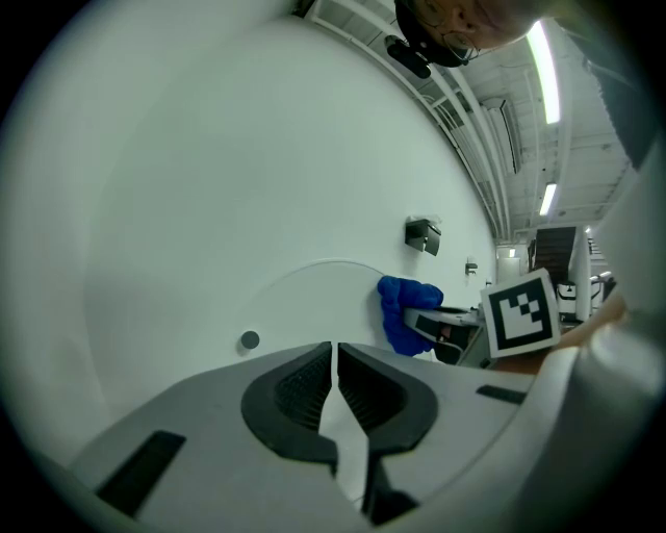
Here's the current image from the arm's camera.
Q1. What distance separates the point at (336, 121) from the camera in centimetres? A rough figure will do. Just the number.
A1. 48

Q2. So how far away from us is the point at (191, 198) in this picture in centimetres? A rough figure will do. Just the number.
A2. 28

Q3. The point at (226, 218) is how far from the camera in centimetres? A rough figure will do. Just the number.
A3. 32

Q4. Estimate depth: the point at (351, 347). I need it in centimetres. A rough figure will do. Just the number.
A4. 10

Q5. Estimate the distance from the camera to the point at (200, 347). I need it in centimetres. A rough figure will do. Just the number.
A5. 28

Q6. For my depth test, please say which of the point at (239, 142) and the point at (434, 137) is the farther object.
A6. point at (434, 137)

Q7. Could you tell me how far apart the point at (200, 347) and the point at (226, 218) really are in centimetres? A rough figure will do. Just the number.
A7. 32

Q8. Kindly provide the distance between the point at (336, 121) and the point at (239, 142). I need it in centimetres. A rough figure will do. Just the number.
A8. 38

